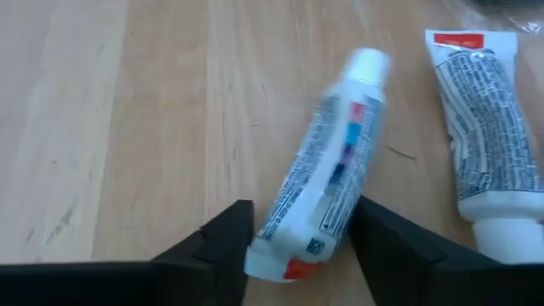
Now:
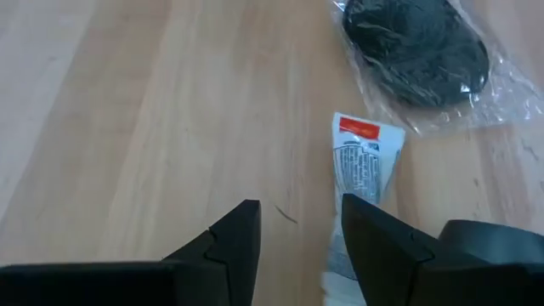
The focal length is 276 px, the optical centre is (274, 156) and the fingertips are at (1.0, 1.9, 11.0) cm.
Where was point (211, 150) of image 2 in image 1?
[295, 101]
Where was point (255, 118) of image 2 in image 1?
[332, 58]
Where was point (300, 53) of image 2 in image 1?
out of view
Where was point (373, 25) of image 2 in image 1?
out of view
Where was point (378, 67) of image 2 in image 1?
out of view
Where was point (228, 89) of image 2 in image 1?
[293, 36]
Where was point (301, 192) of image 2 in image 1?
[409, 126]
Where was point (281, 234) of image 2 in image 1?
[402, 173]
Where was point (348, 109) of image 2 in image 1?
[436, 27]
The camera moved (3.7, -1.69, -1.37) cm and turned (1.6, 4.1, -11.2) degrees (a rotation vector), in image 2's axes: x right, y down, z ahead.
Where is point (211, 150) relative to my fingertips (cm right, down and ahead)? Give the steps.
In image 1: (295, 101)
Lens distortion: small
Corrected for the turn = (295, 101) rotated by (-1.6, -4.1, 11.2) degrees = (285, 112)
Disparity in x = 285 - 211 = 74 px
Pixels from centre = 285 - 274 = 11 px
Depth = (focal length · move right - pixels from centre · move ahead) / disparity = (276 · 3.7 - 11 · (-1.37)) / 74 = (1021.2 - (-15.07)) / 74 = 1036.27 / 74 = 14.0 cm
Right of the camera = (x - centre x) · depth / focal length = (211 - 274) · 14.0 / 276 = -3.2 cm
Down from the camera = (y - centre y) · depth / focal length = (150 - 156) · 14.0 / 276 = -0.3 cm
Offset = (right, down, depth) - fingertips = (-3.2, -0.3, 14.0) - (1.0, 1.9, 11.0) = (-4.2, -2.2, 3.0) cm
Between the fingers? no
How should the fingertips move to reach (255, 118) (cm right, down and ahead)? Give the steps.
In image 1: (332, 58)
Lens distortion: small
Corrected for the turn = (332, 58) rotated by (-1.6, -4.1, 11.2) degrees = (328, 79)
Disparity in x = 328 - 255 = 73 px
Pixels from centre = 328 - 274 = 54 px
Depth = (focal length · move right - pixels from centre · move ahead) / disparity = (276 · 3.7 - 54 · (-1.37)) / 73 = (1021.2 - (-73.98)) / 73 = 1095.18 / 73 = 15.0 cm
Right of the camera = (x - centre x) · depth / focal length = (255 - 274) · 15.0 / 276 = -1.0 cm
Down from the camera = (y - centre y) · depth / focal length = (118 - 156) · 15.0 / 276 = -2.1 cm
Offset = (right, down, depth) - fingertips = (-1.0, -2.1, 15.0) - (1.0, 1.9, 11.0) = (-2.0, -4.0, 4.0) cm
Between the fingers? no
